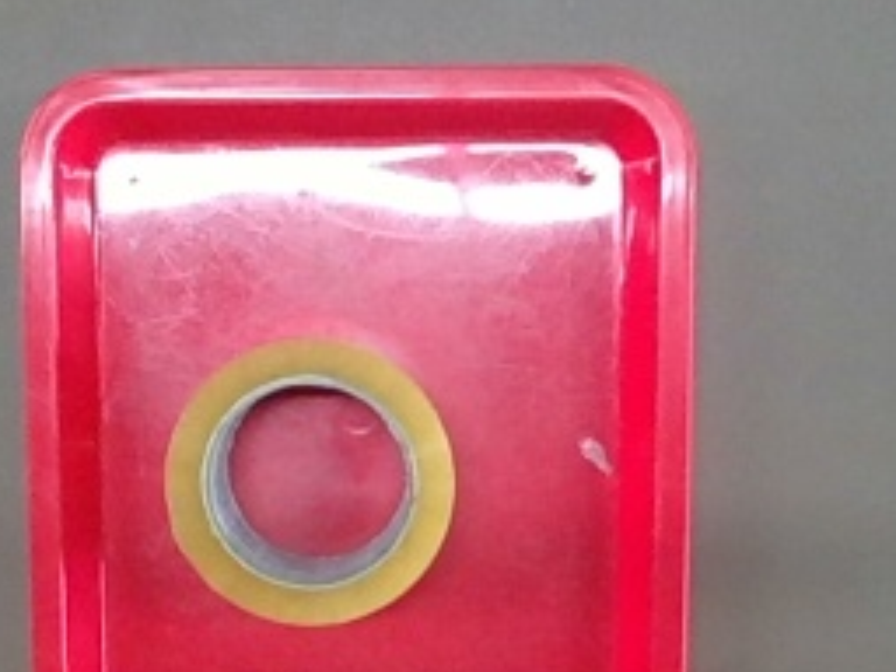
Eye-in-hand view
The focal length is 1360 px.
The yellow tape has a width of 111 mm.
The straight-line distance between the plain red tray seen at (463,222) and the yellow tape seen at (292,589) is 167 mm.
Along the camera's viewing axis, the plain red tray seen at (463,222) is 562 mm out.
